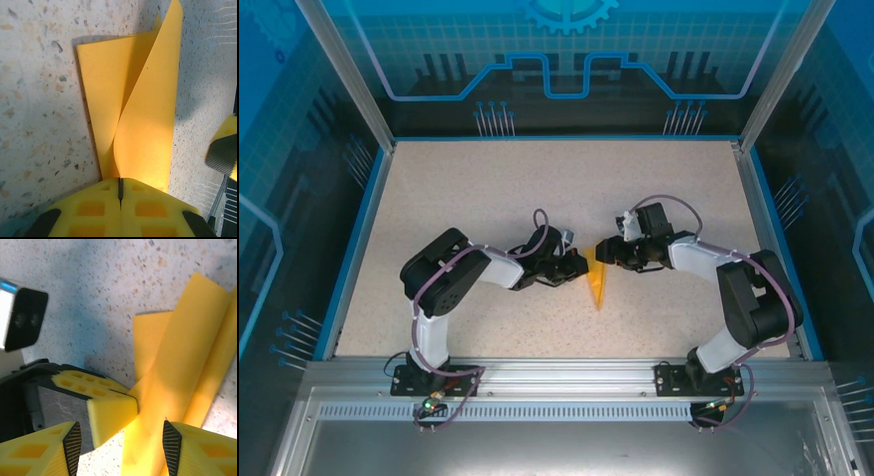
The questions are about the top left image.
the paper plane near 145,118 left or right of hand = right
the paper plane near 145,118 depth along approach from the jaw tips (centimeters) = 2.2
